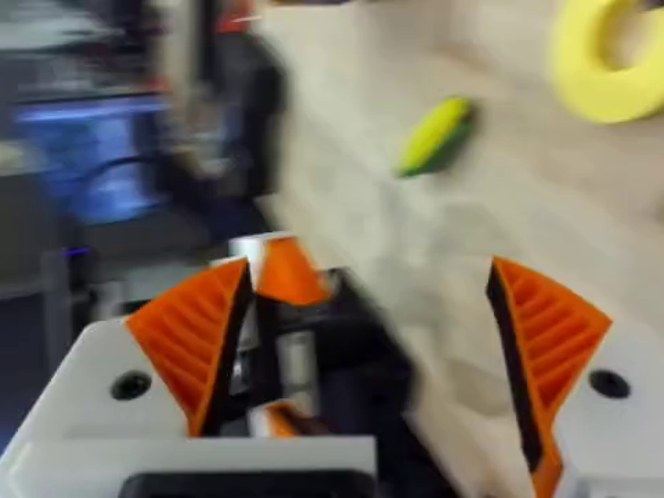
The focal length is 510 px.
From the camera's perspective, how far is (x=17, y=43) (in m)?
3.571

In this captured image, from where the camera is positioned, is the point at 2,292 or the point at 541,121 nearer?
the point at 541,121

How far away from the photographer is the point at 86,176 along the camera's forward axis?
5.099 ft

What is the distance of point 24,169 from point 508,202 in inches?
141.22

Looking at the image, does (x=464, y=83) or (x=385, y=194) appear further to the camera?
(x=385, y=194)

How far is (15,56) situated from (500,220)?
4.140 metres

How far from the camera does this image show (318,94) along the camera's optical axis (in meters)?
0.651

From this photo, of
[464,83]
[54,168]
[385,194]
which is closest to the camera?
[464,83]

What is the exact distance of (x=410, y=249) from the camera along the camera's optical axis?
50.8 centimetres

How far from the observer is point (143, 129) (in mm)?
1514

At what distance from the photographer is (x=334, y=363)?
568 millimetres

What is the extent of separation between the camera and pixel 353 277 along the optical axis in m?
0.639

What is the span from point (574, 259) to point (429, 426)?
274 millimetres

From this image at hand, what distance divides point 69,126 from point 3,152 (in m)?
2.372

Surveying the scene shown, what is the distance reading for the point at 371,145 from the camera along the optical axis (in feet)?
1.795

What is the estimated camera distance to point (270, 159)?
849 mm

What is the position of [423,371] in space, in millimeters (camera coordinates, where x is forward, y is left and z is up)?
(519, -95, -126)

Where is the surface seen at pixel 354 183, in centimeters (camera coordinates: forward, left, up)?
(59.4, -2.7, 7.8)

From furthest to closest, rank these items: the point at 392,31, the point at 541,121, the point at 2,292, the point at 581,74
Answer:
the point at 2,292
the point at 392,31
the point at 541,121
the point at 581,74

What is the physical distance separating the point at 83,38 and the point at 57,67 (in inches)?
12.16

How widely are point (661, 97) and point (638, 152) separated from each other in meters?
0.039

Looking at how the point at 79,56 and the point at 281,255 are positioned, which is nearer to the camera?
the point at 281,255

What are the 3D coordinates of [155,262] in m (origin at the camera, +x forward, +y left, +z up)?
(3.236, 1.104, -0.082)
